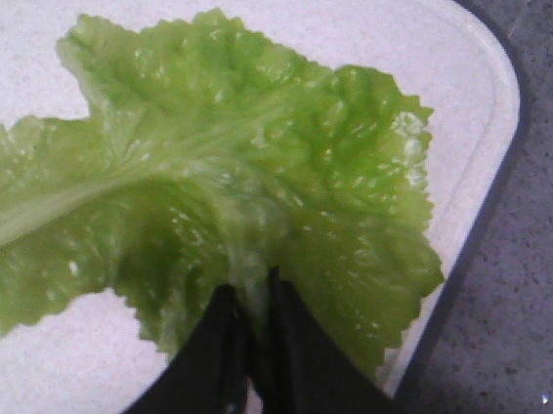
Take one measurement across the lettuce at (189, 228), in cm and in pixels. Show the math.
True size ≈ 10.8 cm
Edges: (176, 349), (214, 10)
Apparent size = √((214 − 176)² + (349 − 10)²) = 341 px
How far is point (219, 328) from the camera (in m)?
0.09
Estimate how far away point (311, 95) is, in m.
0.15
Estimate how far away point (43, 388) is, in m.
0.12
